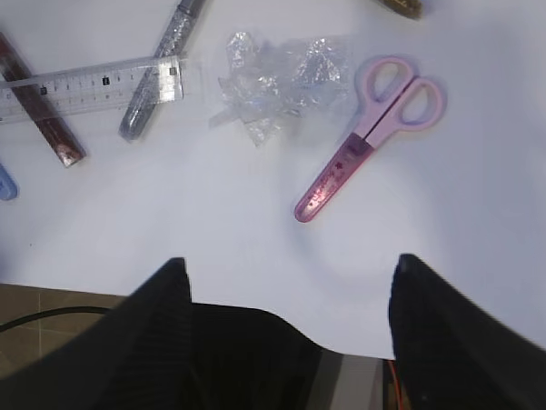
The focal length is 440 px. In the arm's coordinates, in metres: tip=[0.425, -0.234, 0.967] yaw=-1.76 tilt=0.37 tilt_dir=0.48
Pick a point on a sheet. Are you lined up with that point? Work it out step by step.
Sheet: pixel (273, 87)
Spot straight below the gripper: (345, 177)
Offset right in the image ≈ -0.051 m
Offset up in the image ≈ 0.058 m
Image right, in the arm's axes = (cos(yaw), sin(yaw)) = (cos(-1.76), sin(-1.76)) = (-0.188, -0.982)
Image up, in the arm's axes = (-sin(yaw), cos(yaw)) = (0.982, -0.188)
Move = offset right × image right + offset up × image up = -0.051 × (-0.188, -0.982) + 0.058 × (0.982, -0.188) = (0.067, 0.039) m
Target = tip + move = (0.425, -0.234) + (0.067, 0.039) = (0.492, -0.195) m
Distance to move = √(0.067² + 0.039²) = 0.078 m
Lined up (within 0.02 m)? 0.078 ≥ 0.02, so no
